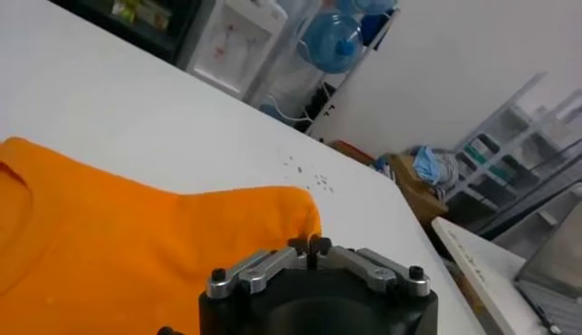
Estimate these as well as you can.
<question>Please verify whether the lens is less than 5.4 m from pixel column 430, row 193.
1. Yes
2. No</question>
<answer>1</answer>
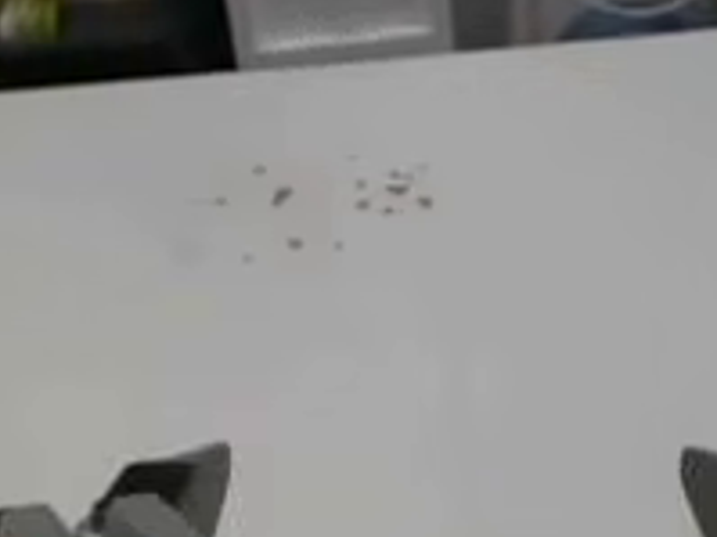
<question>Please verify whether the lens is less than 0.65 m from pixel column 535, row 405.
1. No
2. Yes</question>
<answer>2</answer>
